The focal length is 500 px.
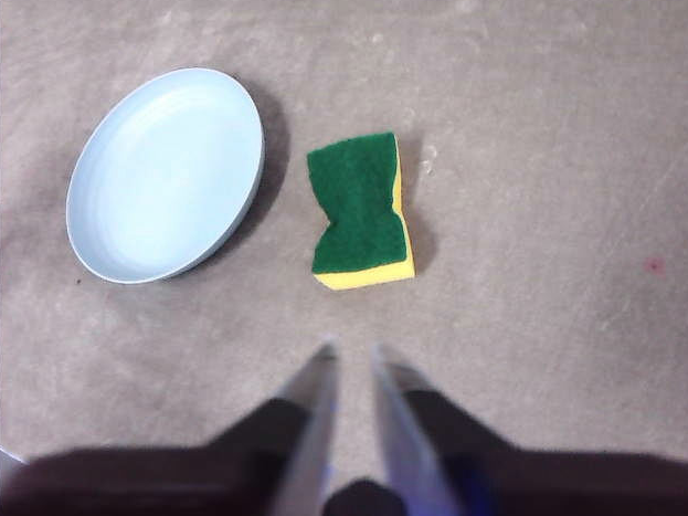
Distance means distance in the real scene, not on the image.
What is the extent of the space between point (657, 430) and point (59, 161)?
1.861 feet

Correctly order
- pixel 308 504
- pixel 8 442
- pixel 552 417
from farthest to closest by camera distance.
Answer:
1. pixel 8 442
2. pixel 552 417
3. pixel 308 504

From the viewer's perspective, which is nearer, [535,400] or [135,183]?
[535,400]

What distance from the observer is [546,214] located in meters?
0.32

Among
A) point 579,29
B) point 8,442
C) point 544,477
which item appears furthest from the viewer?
point 8,442

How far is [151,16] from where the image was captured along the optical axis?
21.49 inches

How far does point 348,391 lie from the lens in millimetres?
336

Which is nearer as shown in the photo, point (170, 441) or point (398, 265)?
point (398, 265)

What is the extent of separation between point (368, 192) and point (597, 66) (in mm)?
179

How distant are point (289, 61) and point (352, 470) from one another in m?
0.34

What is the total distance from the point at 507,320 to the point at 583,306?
1.76 inches

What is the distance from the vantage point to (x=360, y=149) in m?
0.35

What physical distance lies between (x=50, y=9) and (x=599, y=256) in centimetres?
69.3

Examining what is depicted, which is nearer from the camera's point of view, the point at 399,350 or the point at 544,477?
the point at 544,477

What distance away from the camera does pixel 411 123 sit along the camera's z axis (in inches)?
14.97

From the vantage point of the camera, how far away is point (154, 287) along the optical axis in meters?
0.43

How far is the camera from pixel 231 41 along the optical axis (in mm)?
485

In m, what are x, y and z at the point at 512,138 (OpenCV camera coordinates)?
(0.118, -0.083, 0.345)

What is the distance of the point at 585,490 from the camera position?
0.173ft

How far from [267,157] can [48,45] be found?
0.38 meters

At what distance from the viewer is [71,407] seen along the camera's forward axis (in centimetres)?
42.1

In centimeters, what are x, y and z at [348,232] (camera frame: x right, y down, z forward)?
(0.3, -1.7, 33.7)

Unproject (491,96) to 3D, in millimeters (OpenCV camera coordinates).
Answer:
(108, -118, 361)
